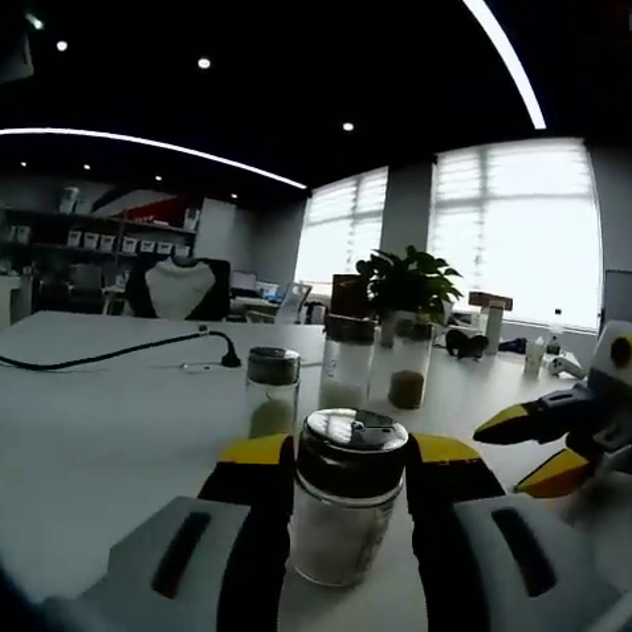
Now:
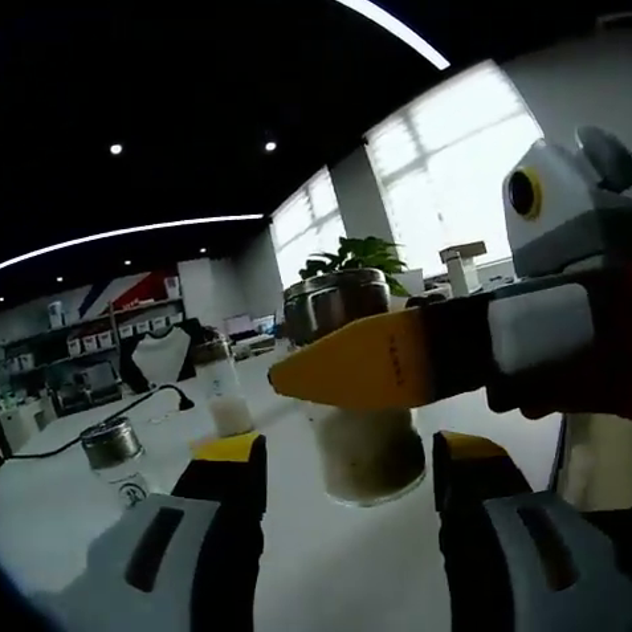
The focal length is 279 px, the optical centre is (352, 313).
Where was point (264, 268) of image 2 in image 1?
[286, 236]
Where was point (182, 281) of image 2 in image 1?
[201, 217]
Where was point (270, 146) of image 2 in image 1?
[348, 126]
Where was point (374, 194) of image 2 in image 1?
[423, 211]
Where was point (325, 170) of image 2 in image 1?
[384, 170]
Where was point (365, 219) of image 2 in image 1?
[404, 231]
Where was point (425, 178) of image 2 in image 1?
[478, 218]
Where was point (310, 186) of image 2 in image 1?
[363, 179]
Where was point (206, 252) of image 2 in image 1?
[236, 199]
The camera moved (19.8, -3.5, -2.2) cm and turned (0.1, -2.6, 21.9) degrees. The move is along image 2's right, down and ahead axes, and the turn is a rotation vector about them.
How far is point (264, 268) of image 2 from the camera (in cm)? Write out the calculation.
In image 1: (286, 236)
Lens distortion: small
Corrected for the turn = (286, 236) rotated by (-0.1, 2.6, -21.9) degrees = (275, 265)
Shift in x = 275 - 264 = 11 px
Pixels from centre = 275 - 352 = -77 px
Depth = (focal length * move right - pixels from centre * move ahead) / shift = (279 * 19.8 - (-77) * (-2.2)) / 11 = (5524.2 - 169.4) / 11 = 5354.8 / 11 = 486.8 cm
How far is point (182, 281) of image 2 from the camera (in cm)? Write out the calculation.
In image 1: (201, 217)
Lens distortion: too large to triangulate
Estimated depth ~ 457.3 cm
